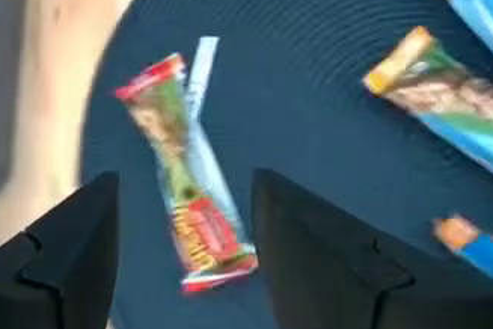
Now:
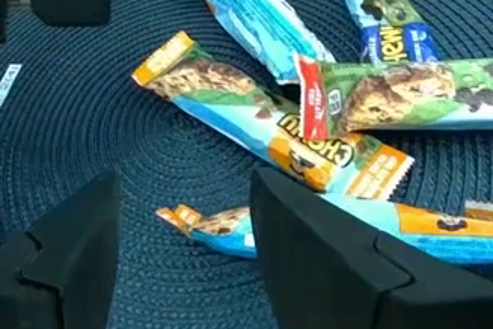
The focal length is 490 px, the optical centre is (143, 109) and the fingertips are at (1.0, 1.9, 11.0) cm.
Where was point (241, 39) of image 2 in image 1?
[491, 41]
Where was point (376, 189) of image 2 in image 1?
out of view
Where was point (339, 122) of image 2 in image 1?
out of view
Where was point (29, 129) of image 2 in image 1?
[245, 123]
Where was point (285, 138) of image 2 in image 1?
out of view
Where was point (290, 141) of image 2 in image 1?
out of view
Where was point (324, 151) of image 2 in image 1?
out of view
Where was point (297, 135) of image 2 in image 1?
out of view
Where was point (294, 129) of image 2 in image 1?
out of view
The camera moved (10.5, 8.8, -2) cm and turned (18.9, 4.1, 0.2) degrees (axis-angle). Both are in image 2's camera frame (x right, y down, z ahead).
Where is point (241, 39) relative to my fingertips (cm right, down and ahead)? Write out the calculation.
Same point in image 1: (491, 41)
Lens distortion: small
With the camera's turn undone = (491, 41) rotated by (-18.9, -4.1, -0.2) degrees = (443, 203)
Parallax in x = 443 - 241 = 202 px
Pixels from centre = 443 - 143 = 300 px
Depth = (focal length × move right - pixels from centre × move ahead) / parallax = (490 × 10.5 - 300 × (-2)) / 202 = (5145 - (-600)) / 202 = 5745 / 202 = 28.4 cm
Right of the camera = (x - centre x) × depth / focal length = (241 - 143) × 28.4 / 490 = 5.7 cm
Down from the camera = (y - centre y) × depth / focal length = (39 - 109) × 28.4 / 490 = -4.1 cm
From the fingertips = (right, down, depth) - fingertips = (5.7, -4.1, 28.4) - (1.0, 1.9, 11.0) = (4.7, -6.0, 17.4) cm
Would the fingertips close on that exact spot? no
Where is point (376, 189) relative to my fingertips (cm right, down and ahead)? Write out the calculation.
Same point in image 1: out of view, so can't triangulate
Estimated depth ≈ 20.2 cm
Right of the camera = (x - centre x) × depth / focal length = (376 - 143) × 20.2 / 490 = 9.6 cm
Down from the camera = (y - centre y) × depth / focal length = (189 - 109) × 20.2 / 490 = 3.3 cm
From the fingertips = (right, down, depth) - fingertips = (9.6, 3.3, 20.2) - (1.0, 1.9, 11.0) = (8.6, 1.4, 9.2) cm
Would the fingertips close on that exact spot? no
